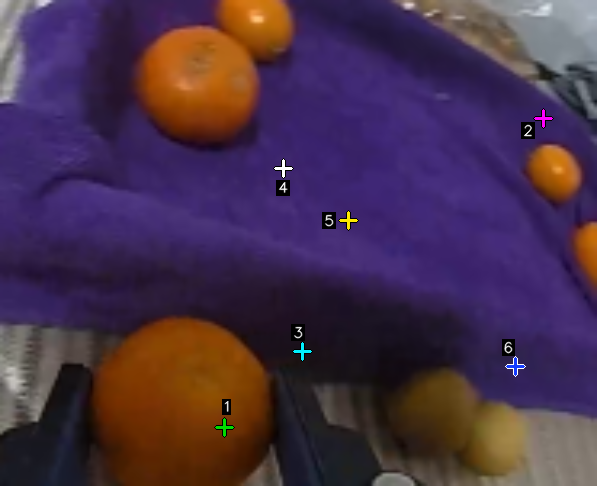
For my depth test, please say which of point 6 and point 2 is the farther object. point 2
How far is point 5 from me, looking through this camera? 20.4 cm
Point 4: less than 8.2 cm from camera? no
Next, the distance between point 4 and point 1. 12.0 cm
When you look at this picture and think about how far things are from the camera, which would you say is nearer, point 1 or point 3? point 1
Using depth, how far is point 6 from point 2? 23.0 cm
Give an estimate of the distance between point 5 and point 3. 6.9 cm
